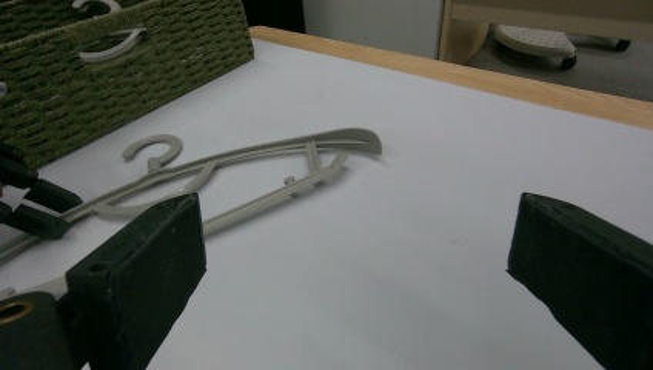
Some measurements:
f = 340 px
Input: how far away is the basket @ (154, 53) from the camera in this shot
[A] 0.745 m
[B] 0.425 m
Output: [B] 0.425 m
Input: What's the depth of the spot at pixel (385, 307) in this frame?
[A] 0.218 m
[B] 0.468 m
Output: [A] 0.218 m
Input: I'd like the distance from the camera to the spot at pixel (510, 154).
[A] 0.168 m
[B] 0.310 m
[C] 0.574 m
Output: [B] 0.310 m
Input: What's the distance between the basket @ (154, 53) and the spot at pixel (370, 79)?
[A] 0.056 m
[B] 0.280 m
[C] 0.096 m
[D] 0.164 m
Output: [B] 0.280 m
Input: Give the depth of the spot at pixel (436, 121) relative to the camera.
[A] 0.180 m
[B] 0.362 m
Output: [B] 0.362 m
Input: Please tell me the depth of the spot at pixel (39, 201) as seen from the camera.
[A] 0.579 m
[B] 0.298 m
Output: [B] 0.298 m
